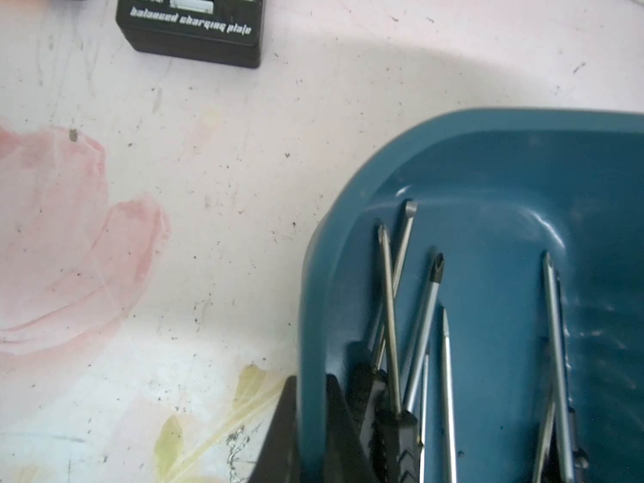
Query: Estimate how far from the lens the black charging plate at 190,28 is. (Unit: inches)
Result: 5.2 in
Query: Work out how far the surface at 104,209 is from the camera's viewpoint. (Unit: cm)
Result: 14.0 cm
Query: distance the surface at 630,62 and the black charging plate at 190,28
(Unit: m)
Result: 0.266 m
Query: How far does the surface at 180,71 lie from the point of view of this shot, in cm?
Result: 14.8 cm
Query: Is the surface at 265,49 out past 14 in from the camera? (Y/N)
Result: N
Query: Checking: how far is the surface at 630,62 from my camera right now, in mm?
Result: 186 mm
